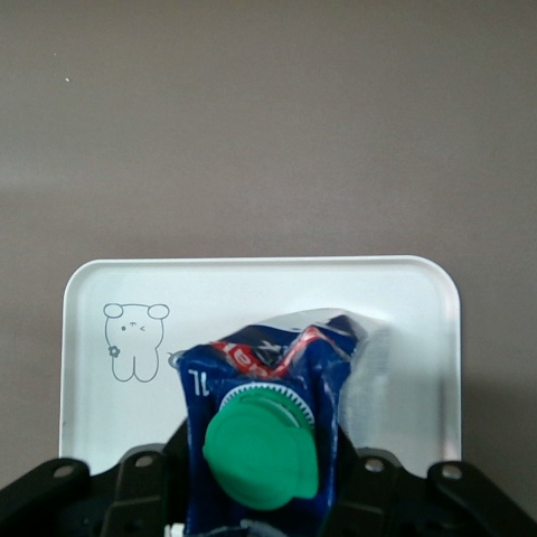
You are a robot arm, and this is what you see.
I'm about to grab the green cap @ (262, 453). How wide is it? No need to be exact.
about 3 cm
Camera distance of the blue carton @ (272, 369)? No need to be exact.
about 13 cm
